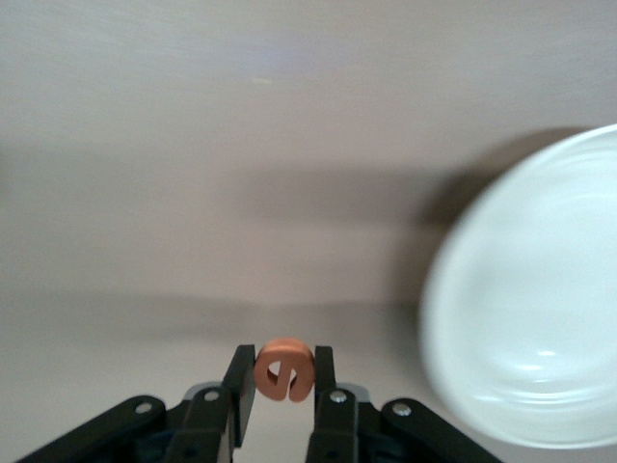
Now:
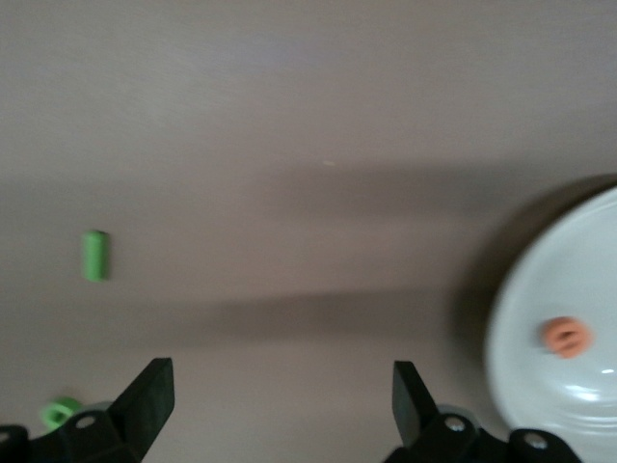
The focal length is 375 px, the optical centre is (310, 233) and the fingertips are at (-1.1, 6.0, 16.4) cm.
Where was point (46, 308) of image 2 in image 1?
out of view
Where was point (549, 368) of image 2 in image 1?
[487, 354]
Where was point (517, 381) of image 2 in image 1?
[454, 367]
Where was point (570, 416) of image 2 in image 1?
[505, 392]
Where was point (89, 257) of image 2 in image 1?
out of view
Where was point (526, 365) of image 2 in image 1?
[465, 353]
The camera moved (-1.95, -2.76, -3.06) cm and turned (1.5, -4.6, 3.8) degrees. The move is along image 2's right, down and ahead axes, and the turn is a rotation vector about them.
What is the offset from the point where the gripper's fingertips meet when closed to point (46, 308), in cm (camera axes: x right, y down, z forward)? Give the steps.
In image 1: out of view, so can't triangulate
Depth by eye ~ 24.7 cm
Right of the camera ~ -17.7 cm
Down from the camera ~ 5.0 cm
From the fingertips = (right, down, depth) - fingertips = (-17.7, 5.0, 24.7) - (-1.1, 6.0, 16.4) = (-16.6, -1.0, 8.3) cm
Between the fingers? no
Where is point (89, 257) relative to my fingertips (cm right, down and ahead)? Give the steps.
In image 1: out of view, so can't triangulate
Depth by eye ~ 22.8 cm
Right of the camera ~ -13.6 cm
Down from the camera ~ 1.5 cm
From the fingertips = (right, down, depth) - fingertips = (-13.6, 1.5, 22.8) - (-1.1, 6.0, 16.4) = (-12.5, -4.5, 6.4) cm
Between the fingers? no
